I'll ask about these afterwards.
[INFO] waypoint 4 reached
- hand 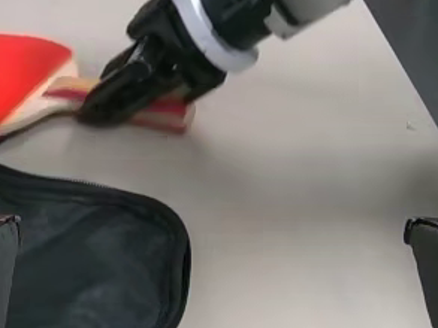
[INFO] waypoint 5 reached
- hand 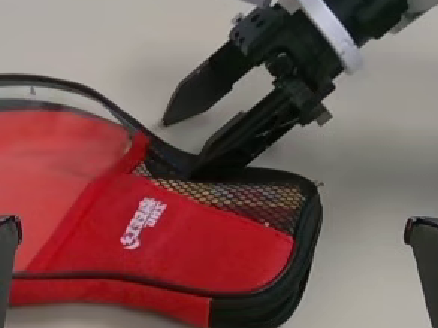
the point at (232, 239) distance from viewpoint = 293 mm
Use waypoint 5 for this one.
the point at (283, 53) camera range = 314 mm
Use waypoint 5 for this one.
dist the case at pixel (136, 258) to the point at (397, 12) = 184 mm
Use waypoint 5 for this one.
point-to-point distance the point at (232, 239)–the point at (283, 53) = 102 mm
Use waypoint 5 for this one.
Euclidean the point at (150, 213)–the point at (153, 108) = 136 mm
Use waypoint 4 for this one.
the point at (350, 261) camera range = 304 mm
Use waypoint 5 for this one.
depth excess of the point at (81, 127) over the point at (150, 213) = 67 mm
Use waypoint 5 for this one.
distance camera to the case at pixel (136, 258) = 285 mm
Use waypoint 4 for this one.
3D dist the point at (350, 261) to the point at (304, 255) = 23 mm
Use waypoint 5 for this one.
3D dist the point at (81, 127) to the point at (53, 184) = 56 mm
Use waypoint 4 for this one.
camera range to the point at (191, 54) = 343 mm
